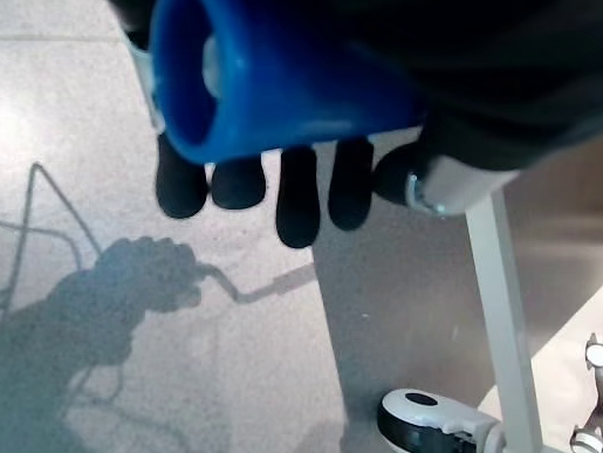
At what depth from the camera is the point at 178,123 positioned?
0.287 feet

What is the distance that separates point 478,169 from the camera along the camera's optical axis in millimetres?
83

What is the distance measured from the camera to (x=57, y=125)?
0.336 metres

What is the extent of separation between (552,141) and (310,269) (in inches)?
16.89

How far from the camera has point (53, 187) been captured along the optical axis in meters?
0.330

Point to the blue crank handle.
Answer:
[265, 82]

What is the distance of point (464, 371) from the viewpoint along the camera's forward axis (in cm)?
67.4

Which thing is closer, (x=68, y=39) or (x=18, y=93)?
(x=18, y=93)

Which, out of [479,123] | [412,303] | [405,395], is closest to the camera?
[479,123]

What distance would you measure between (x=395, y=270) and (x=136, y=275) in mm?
386

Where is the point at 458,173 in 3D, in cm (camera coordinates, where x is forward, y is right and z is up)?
(8.6, 3.5, 1.2)

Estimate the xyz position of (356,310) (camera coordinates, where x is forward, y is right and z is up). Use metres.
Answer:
(0.534, 0.079, -0.123)

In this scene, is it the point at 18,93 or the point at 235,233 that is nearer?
the point at 18,93

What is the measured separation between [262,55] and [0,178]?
0.344 meters

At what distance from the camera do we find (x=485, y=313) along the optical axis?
42.7cm

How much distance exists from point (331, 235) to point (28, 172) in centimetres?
35.2

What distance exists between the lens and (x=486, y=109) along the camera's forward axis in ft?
0.216

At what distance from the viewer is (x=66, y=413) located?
1.052 ft
